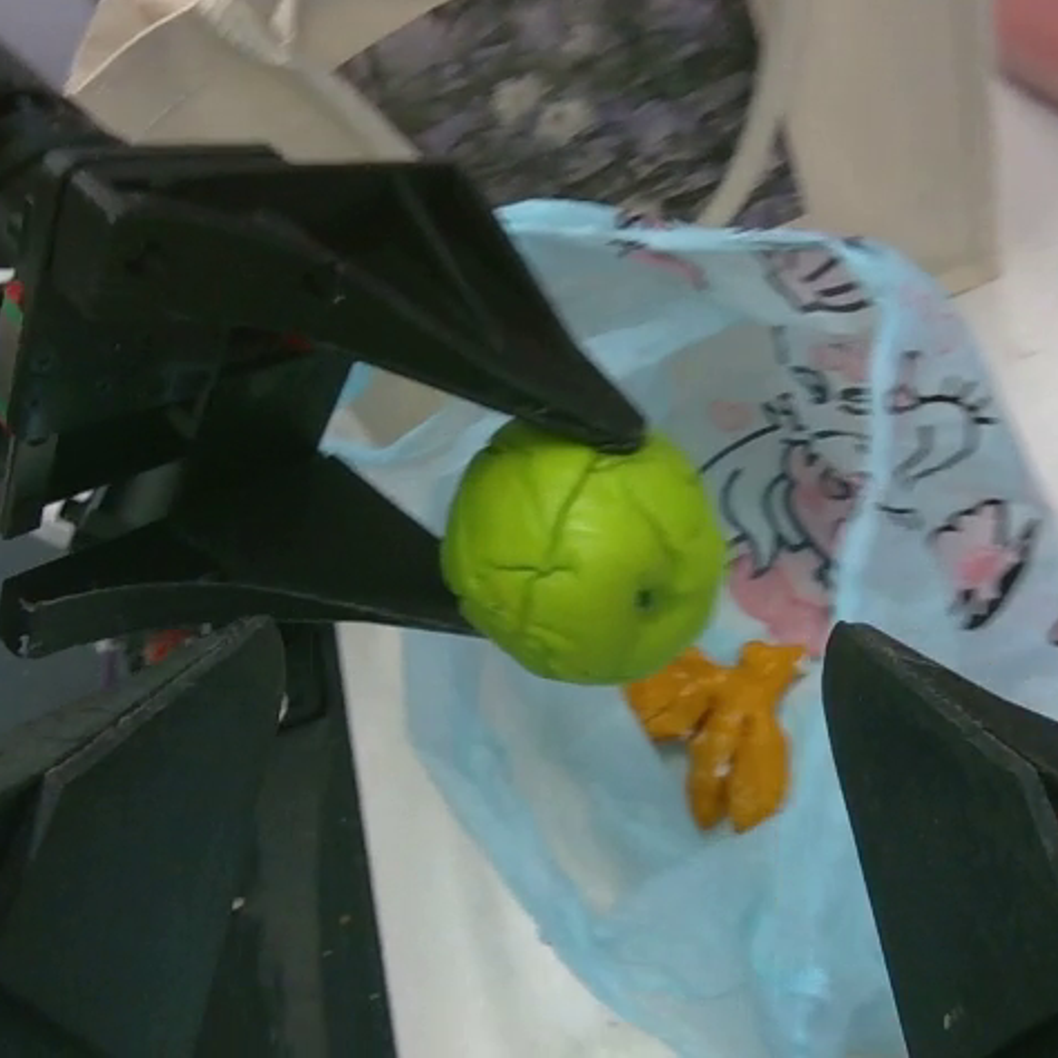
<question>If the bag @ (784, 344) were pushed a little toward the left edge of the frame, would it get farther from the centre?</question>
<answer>no</answer>
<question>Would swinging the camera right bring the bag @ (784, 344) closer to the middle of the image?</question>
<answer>yes</answer>
